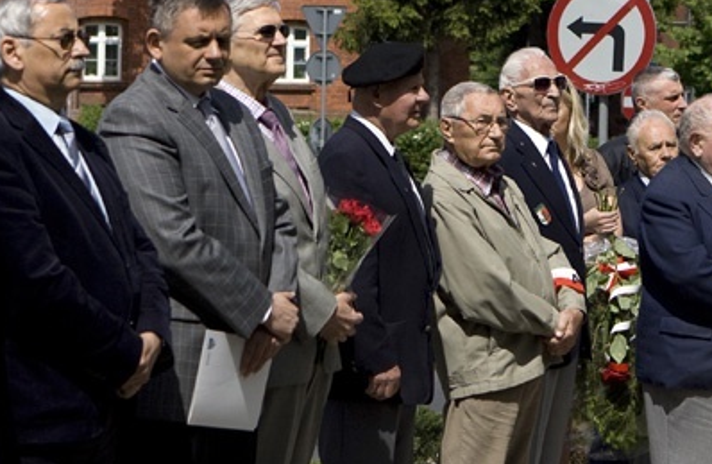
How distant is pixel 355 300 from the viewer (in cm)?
674

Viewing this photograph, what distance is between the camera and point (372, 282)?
687 cm

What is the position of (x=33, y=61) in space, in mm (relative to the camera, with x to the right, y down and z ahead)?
(-955, -502, 5466)

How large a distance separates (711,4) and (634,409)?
53.9m

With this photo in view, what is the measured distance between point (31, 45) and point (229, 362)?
3.88 ft

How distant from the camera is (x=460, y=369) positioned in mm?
7317

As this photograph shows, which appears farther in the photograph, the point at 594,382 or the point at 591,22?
the point at 591,22

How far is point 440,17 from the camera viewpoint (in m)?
60.0

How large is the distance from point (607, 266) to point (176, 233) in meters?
3.56

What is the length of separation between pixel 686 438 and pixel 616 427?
0.83m

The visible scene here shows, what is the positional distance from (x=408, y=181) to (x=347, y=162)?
25 cm

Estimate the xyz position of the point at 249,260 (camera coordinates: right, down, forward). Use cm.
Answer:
(-35, 9, 603)

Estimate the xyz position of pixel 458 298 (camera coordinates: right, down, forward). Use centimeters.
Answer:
(40, 26, 726)

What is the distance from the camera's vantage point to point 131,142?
592 centimetres

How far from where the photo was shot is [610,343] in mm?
8872

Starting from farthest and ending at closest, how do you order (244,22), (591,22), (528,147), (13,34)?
(591,22), (528,147), (244,22), (13,34)

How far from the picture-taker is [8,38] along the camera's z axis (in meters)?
5.46

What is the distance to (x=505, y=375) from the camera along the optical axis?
24.0 feet

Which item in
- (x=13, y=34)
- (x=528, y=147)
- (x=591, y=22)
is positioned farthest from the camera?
(x=591, y=22)

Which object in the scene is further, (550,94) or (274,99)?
(550,94)

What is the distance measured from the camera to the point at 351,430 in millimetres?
6910

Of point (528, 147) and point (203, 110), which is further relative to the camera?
point (528, 147)

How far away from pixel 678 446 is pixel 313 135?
31172 millimetres
